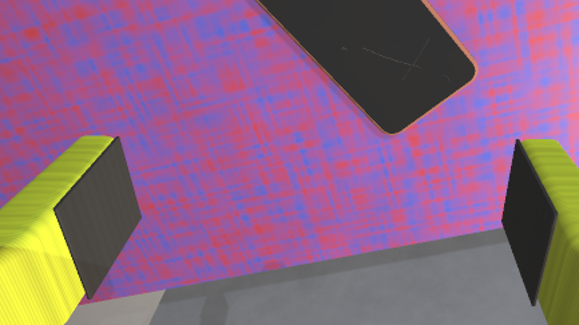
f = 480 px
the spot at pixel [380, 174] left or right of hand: Right.
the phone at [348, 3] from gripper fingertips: 6.4 inches.
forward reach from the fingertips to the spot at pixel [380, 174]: 6.6 inches.
